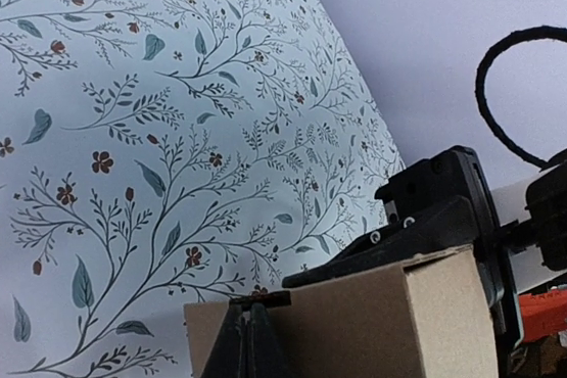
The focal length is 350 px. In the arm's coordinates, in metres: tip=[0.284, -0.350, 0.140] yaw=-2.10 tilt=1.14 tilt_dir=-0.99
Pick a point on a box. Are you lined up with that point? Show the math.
Box: pixel (405, 325)
Going straight down, the gripper lands at: (247, 321)
Error right in the image ≈ 0.006 m
Error up in the image ≈ -0.004 m
Image right, in the arm's axes = (cos(yaw), sin(yaw)) = (cos(-2.10), sin(-2.10)) = (-0.505, -0.863)
Image up, in the arm's axes = (-sin(yaw), cos(yaw)) = (0.863, -0.505)
Move = error right · image right + error up · image up = 0.006 · (-0.505, -0.863) + (-0.004) · (0.863, -0.505) = (-0.006, -0.003) m
Target = tip + move = (0.284, -0.350) + (-0.006, -0.003) = (0.278, -0.353) m
Length of the move = √((-0.006)² + (-0.003)²) = 0.007 m
Lined up (within 0.02 m)? 0.007 < 0.02, so yes
